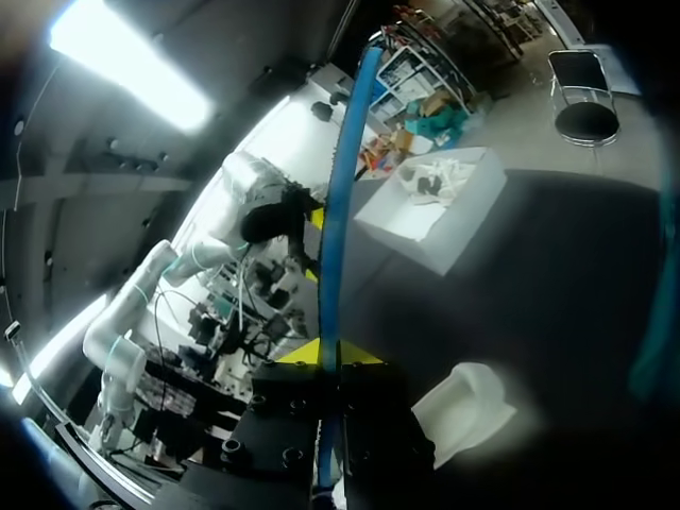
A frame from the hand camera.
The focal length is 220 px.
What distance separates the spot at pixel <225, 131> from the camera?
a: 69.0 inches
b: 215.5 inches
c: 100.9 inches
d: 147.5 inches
d
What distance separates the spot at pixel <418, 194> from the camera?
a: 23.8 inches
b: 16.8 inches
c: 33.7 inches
a
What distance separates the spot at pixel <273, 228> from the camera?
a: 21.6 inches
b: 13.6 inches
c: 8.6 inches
b
